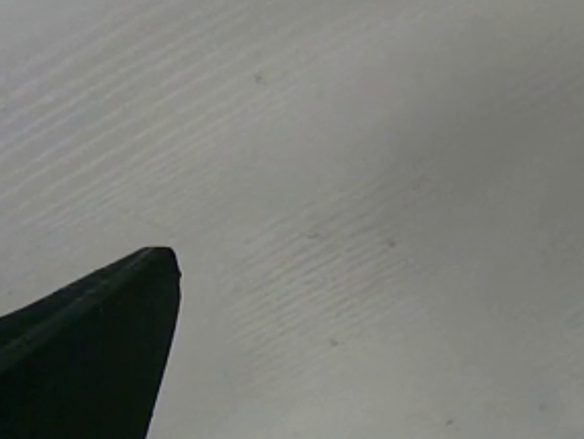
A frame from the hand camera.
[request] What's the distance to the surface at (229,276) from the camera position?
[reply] Approximately 262 mm
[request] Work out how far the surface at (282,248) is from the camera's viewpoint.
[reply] Approximately 260 mm
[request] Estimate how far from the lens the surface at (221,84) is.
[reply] Approximately 243 mm
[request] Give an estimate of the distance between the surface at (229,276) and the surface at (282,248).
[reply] Approximately 19 mm
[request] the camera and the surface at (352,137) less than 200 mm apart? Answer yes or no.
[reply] No
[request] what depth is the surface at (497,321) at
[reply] Approximately 274 mm
